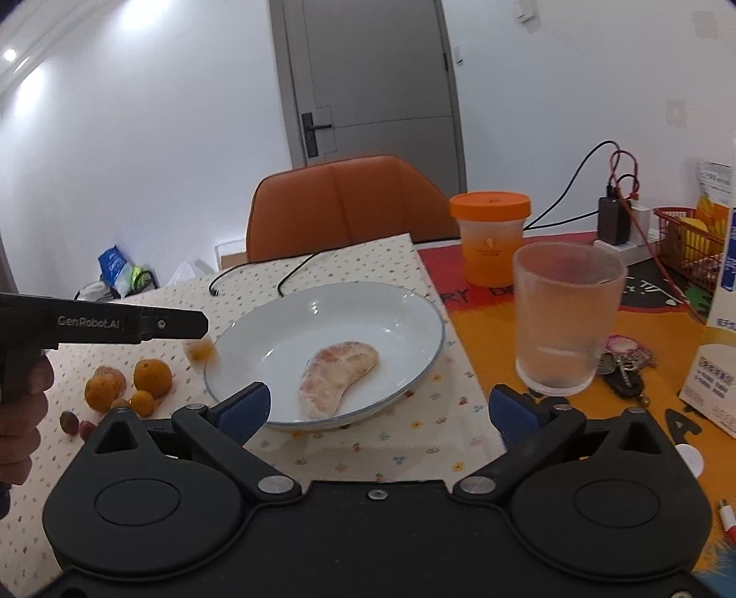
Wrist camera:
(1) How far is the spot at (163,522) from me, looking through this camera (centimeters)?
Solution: Roughly 3.9 centimeters.
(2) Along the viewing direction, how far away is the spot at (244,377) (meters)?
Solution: I'd say 0.287 meters.
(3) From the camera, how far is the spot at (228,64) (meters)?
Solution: Approximately 1.350 meters.
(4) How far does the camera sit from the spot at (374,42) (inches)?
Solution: 54.3 inches, roughly.
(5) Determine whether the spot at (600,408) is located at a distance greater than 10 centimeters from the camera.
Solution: yep
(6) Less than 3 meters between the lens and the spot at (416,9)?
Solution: yep
